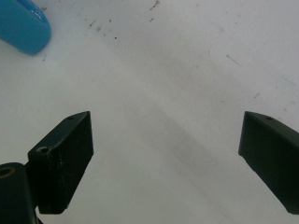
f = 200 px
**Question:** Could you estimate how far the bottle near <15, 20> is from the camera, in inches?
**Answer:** 6.8 in

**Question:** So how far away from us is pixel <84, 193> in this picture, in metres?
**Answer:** 0.192 m

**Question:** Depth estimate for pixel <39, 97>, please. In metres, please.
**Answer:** 0.213 m

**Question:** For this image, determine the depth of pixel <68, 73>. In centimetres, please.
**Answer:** 21.2 cm

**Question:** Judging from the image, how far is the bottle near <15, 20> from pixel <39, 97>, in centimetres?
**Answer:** 7.5 cm

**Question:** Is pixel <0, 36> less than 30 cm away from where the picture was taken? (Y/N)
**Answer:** Y

